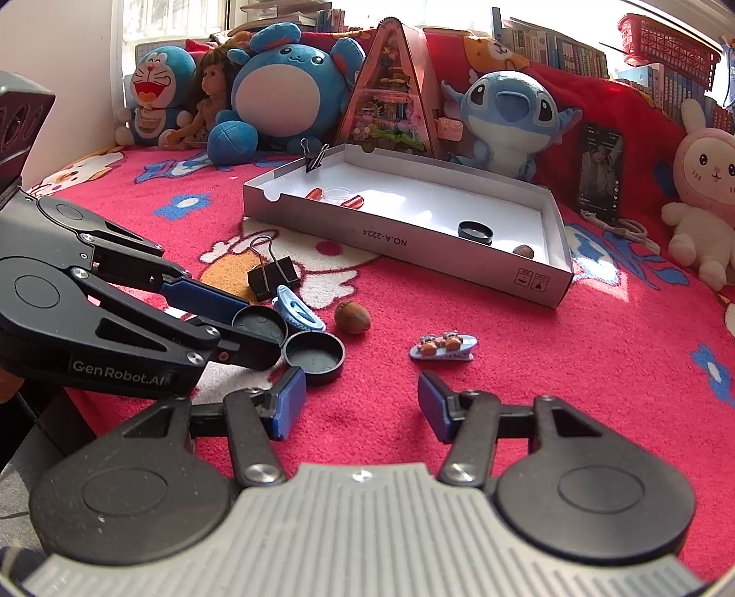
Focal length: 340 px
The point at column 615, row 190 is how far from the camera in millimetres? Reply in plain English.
In camera coordinates, the point at column 615, row 190 has a depth of 414 millimetres.
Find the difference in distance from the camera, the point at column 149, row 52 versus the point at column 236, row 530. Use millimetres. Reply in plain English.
The point at column 149, row 52 sits deeper in the scene than the point at column 236, row 530, by 531 millimetres.
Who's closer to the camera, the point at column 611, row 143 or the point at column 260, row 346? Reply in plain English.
Comparing the point at column 611, row 143 with the point at column 260, row 346, the nearer to the camera is the point at column 260, row 346.
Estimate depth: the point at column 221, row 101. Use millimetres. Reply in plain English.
The point at column 221, row 101 has a depth from the camera of 542 millimetres.
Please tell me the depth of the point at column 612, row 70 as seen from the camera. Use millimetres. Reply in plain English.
The image puts the point at column 612, row 70 at a depth of 411 millimetres.
